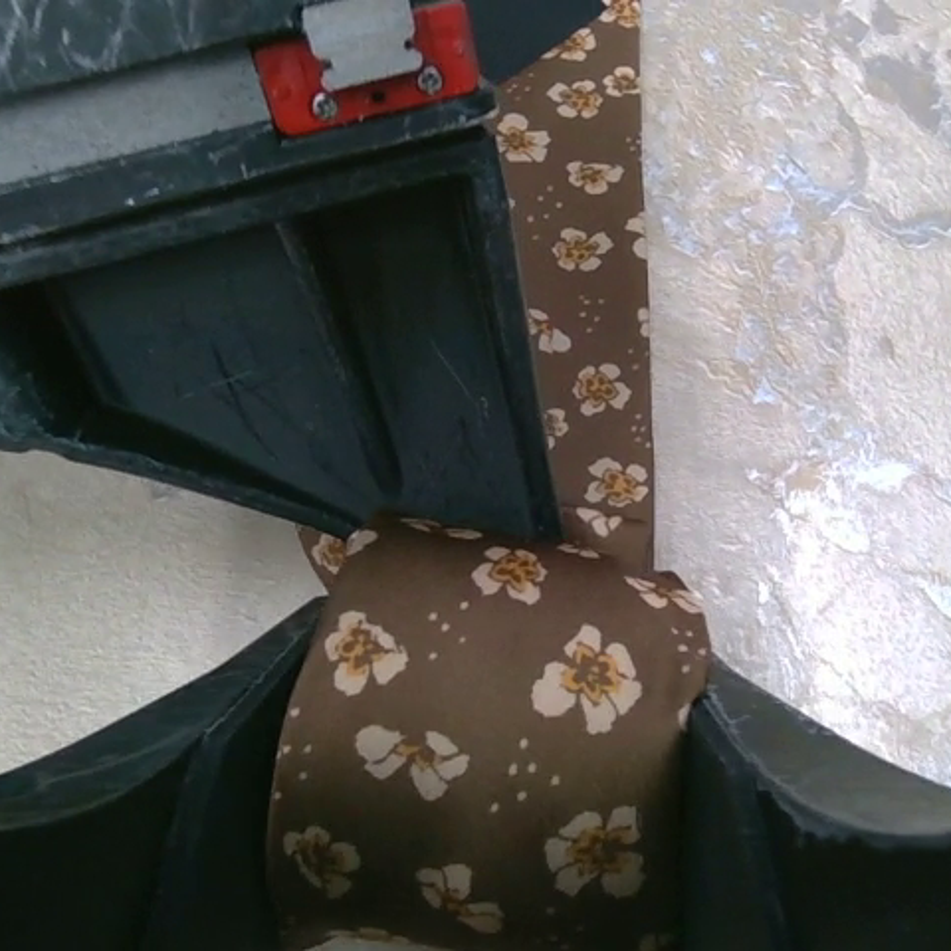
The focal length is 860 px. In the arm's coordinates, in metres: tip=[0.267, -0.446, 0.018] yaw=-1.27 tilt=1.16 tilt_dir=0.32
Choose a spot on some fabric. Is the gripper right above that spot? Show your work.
Fabric: at (476, 807)
Spot straight below the gripper: (489, 620)
Gap right in the picture ≈ 0.003 m
Gap up in the picture ≈ -0.028 m
Picture right, in the arm's axes = (cos(yaw), sin(yaw)) = (cos(-1.27), sin(-1.27)) = (0.296, -0.955)
Picture up, in the arm's axes = (-sin(yaw), cos(yaw)) = (0.955, 0.296)
Move = gap right · picture right + gap up · picture up = 0.003 · (0.296, -0.955) + (-0.028) · (0.955, 0.296) = (-0.026, -0.011) m
Target = tip + move = (0.267, -0.446) + (-0.026, -0.011) = (0.241, -0.457) m
Distance to move = √((-0.026)² + (-0.011)²) = 0.028 m
Lined up (within 0.02 m)? 0.028 ≥ 0.02, so no
